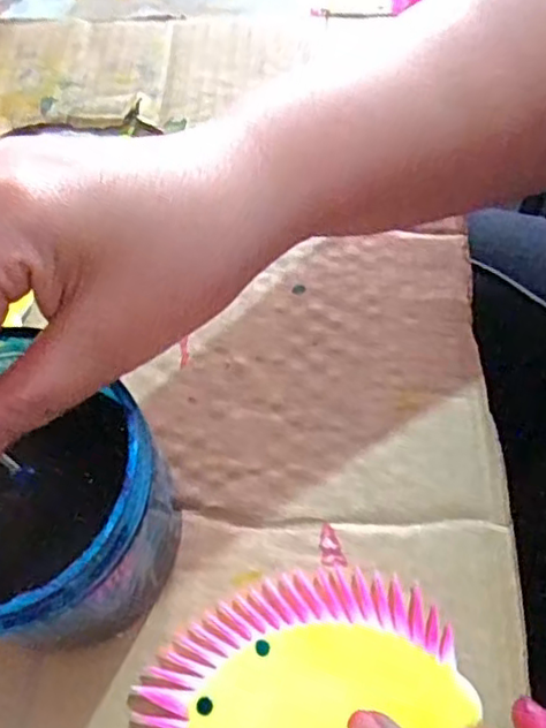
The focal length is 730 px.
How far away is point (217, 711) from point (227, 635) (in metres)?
0.023

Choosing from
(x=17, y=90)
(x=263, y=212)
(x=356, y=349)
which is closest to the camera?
(x=263, y=212)

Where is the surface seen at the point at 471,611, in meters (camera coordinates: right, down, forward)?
(0.068, 0.084, 0.261)

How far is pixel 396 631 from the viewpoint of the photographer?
25.4 cm

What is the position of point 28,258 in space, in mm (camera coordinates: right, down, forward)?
(-59, -25, 171)

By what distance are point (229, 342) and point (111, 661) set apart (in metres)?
0.125

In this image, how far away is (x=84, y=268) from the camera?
18.0 cm

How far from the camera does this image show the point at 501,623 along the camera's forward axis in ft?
0.851

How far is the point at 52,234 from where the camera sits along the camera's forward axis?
0.566ft

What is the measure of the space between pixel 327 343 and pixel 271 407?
3.6cm

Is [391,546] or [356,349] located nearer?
[391,546]

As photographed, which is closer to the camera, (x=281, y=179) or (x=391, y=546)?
(x=281, y=179)

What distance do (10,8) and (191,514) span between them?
0.321 metres

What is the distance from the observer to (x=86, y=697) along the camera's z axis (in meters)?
0.254

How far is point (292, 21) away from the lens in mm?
390

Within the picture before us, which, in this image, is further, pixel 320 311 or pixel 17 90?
pixel 17 90

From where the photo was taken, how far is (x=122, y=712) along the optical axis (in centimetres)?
25.1

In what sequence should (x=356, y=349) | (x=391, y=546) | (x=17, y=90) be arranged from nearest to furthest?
(x=391, y=546)
(x=356, y=349)
(x=17, y=90)

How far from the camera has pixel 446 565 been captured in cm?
26.8

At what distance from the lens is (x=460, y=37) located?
226mm

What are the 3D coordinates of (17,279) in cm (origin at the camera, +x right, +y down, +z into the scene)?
(-6.1, -2.0, 17.2)

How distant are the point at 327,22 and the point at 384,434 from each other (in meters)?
0.236

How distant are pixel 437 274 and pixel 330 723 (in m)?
0.177
